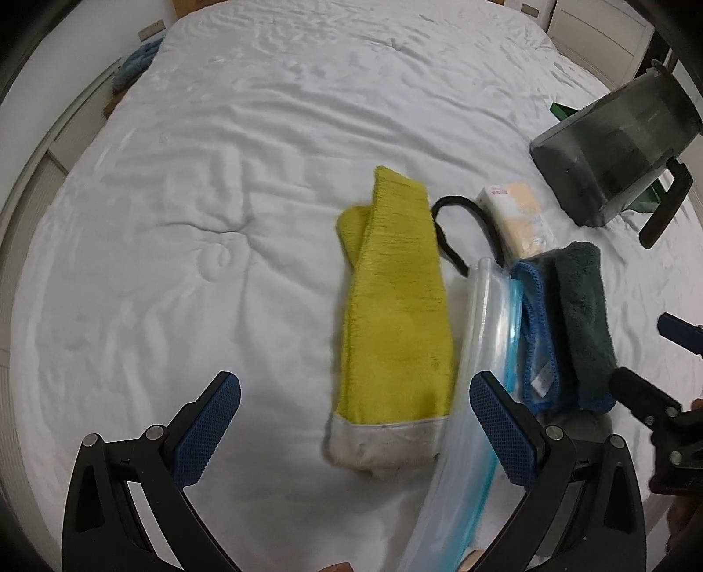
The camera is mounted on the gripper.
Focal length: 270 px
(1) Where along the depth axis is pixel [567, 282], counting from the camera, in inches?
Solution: 5.3 inches
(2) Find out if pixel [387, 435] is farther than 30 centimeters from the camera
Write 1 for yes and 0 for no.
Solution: 0
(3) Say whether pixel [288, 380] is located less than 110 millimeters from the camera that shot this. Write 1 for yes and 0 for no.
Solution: 0
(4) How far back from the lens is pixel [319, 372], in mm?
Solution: 161 millimeters
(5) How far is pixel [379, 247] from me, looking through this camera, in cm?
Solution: 15.7 centimeters
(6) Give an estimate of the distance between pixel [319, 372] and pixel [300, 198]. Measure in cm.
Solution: 13.2 centimeters
